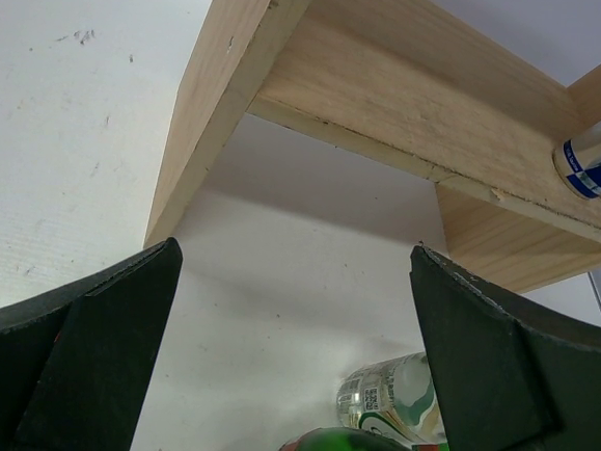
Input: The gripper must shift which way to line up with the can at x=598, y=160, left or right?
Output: Right
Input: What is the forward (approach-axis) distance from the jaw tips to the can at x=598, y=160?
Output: 0.14 m
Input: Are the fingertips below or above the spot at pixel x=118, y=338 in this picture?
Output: Above
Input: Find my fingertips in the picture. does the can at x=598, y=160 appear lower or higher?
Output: Higher
